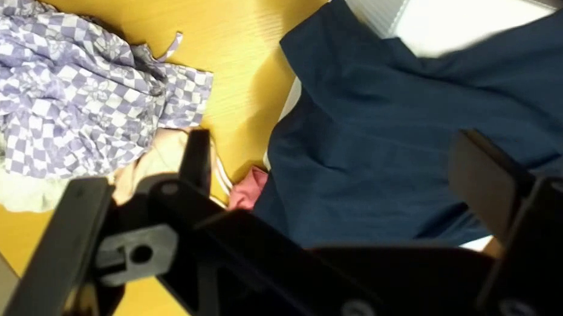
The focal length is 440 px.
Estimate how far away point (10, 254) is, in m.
0.727
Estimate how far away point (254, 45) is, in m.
0.588
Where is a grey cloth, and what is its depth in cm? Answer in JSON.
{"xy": [78, 93], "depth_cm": 49.9}
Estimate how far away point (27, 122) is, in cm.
50.6
